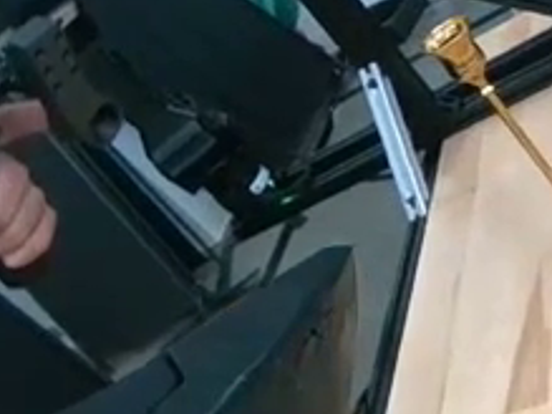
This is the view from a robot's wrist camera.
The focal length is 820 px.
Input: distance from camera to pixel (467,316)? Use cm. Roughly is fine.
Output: 58 cm
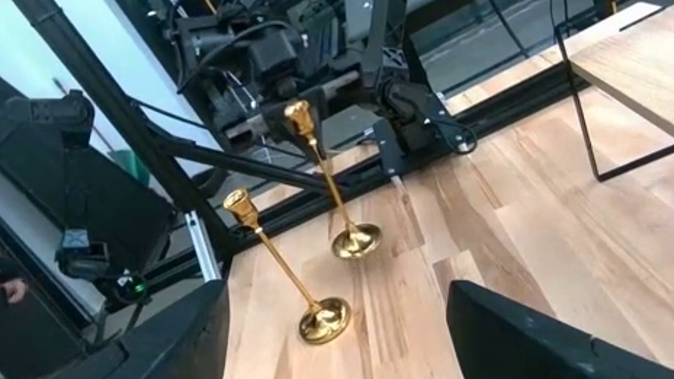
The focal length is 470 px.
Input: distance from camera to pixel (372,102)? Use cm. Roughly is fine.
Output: 67 cm
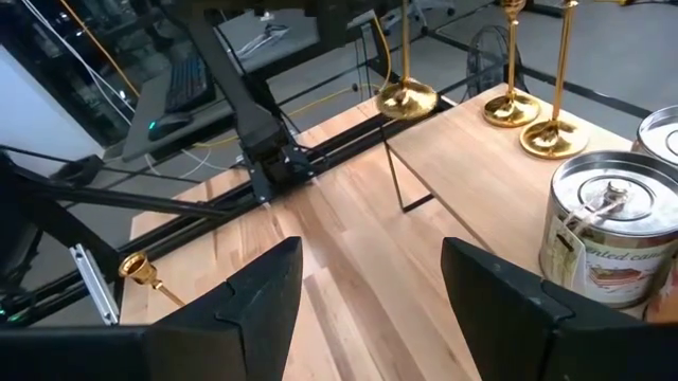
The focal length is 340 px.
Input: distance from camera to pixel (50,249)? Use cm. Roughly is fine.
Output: 244 cm
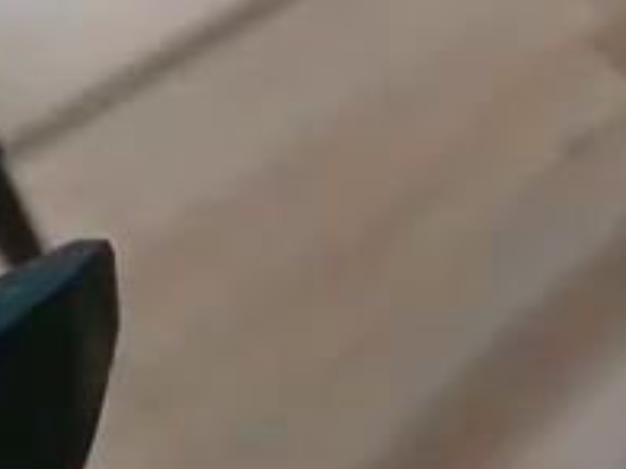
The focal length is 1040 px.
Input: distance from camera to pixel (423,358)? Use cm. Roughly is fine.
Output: 43 cm
